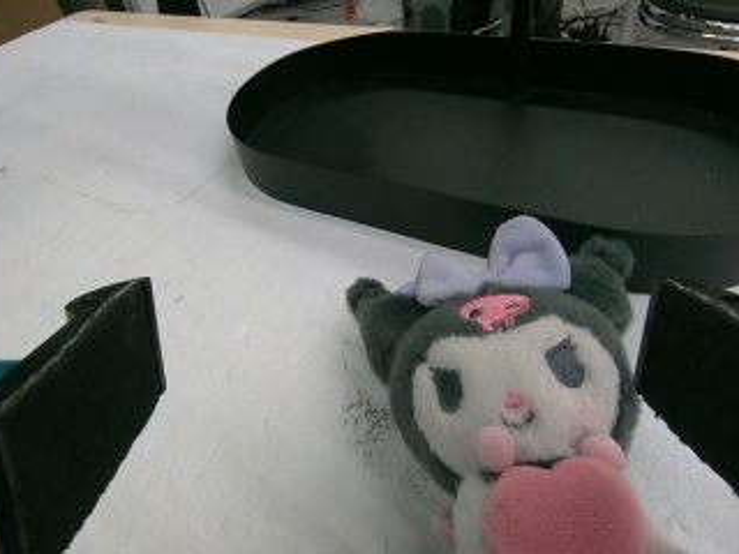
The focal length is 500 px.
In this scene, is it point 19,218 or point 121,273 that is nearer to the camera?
point 121,273

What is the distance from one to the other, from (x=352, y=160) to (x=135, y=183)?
136mm

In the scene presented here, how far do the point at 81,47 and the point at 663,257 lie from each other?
22.73 inches

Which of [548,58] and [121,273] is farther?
[548,58]

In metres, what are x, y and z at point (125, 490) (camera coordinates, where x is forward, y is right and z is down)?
(0.163, -0.081, 0.071)

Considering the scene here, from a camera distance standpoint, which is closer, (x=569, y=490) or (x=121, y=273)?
(x=569, y=490)

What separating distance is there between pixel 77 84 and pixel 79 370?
1.552 feet

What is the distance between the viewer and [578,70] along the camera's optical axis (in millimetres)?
294

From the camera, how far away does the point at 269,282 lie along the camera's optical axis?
0.738 feet

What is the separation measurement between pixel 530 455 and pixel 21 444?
0.096 meters

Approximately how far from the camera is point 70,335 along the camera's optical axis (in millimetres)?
68

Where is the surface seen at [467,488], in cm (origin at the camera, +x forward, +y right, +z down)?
(11.3, 2.2, 4.7)

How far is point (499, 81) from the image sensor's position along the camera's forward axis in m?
0.321

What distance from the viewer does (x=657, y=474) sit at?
15.0 centimetres

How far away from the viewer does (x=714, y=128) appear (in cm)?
26.3

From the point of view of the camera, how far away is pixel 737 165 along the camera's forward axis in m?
0.240

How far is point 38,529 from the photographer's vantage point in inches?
2.26

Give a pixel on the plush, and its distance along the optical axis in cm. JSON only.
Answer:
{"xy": [513, 370], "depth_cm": 11.9}
